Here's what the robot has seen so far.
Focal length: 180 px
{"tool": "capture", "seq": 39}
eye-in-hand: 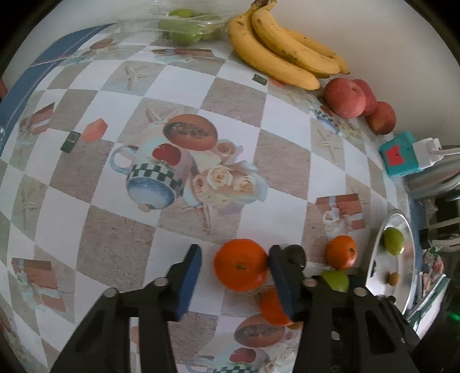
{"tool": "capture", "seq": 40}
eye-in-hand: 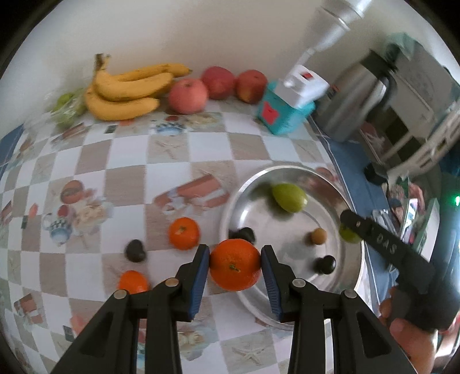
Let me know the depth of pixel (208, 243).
Roughly 210 millimeters.
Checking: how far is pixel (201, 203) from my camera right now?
Roughly 229 millimeters.
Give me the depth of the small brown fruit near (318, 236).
Roughly 226 millimeters.
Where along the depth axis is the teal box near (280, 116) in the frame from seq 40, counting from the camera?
Roughly 280 millimeters.
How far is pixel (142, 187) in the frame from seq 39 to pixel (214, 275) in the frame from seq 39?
Roughly 93 millimeters.
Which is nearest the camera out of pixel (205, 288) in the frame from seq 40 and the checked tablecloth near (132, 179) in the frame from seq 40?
Pixel (205, 288) in the frame from seq 40.
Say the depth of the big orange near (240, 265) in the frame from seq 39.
Roughly 114 millimeters.
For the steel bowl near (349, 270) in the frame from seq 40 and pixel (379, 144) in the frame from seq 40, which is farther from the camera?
Pixel (379, 144) in the frame from seq 40.
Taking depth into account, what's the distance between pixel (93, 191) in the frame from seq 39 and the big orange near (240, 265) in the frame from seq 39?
Roughly 137 millimeters.
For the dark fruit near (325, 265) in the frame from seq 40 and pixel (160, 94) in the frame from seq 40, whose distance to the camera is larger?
Pixel (160, 94) in the frame from seq 40.
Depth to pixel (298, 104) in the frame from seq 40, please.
Roughly 231 millimeters.
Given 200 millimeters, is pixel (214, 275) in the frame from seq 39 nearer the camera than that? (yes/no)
Yes.
